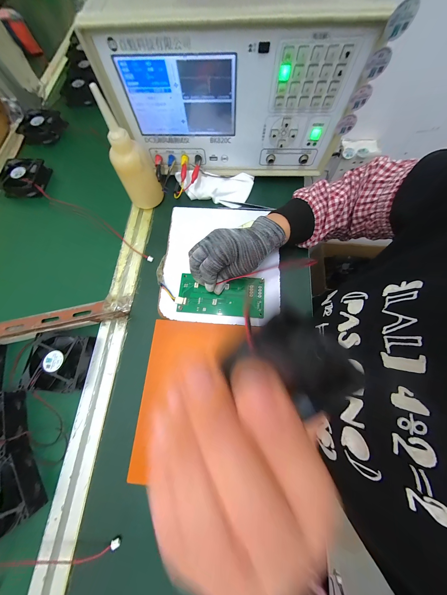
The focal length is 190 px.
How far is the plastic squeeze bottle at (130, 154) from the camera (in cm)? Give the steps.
Edges: (91, 82), (154, 207)
Actual span ≈ 23.1 cm
Span in the image = √((154 − 91)² + (207 − 82)²) = 140 px
Distance from the camera = focal length × actual span / span in the image = 190 × 23.1 / 140 = 31.4 cm
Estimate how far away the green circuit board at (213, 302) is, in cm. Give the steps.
Edges: (179, 292), (264, 299)
Actual span ≈ 13.6 cm
Span in the image = √((264 − 179)² + (299 − 292)²) = 85 px
Distance from the camera = focal length × actual span / span in the image = 190 × 13.6 / 85 = 30.4 cm
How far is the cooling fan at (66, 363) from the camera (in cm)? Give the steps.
Edges: (20, 386), (95, 337)
Actual span ≈ 13.4 cm
Span in the image = √((95 − 20)² + (386 − 337)²) = 90 px
Distance from the camera = focal length × actual span / span in the image = 190 × 13.4 / 90 = 28.3 cm
